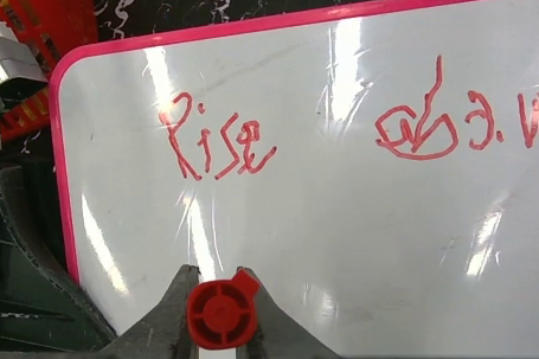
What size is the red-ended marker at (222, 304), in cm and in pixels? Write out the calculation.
Real size ≈ 1.3 cm
Opposite edges: (222, 280), (222, 348)
Size in the image = 348 - 280 = 68 px
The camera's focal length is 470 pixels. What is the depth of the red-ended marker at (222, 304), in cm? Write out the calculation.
Distance from the camera = focal length · real size / size in the image = 470 · 1.3 / 68 = 9.0 cm
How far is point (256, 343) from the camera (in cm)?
8.7
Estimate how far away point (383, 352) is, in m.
0.22
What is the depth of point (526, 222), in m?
0.20
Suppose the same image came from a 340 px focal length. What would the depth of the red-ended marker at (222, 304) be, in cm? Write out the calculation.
Distance from the camera = focal length · real size / size in the image = 340 · 1.3 / 68 = 6.5 cm
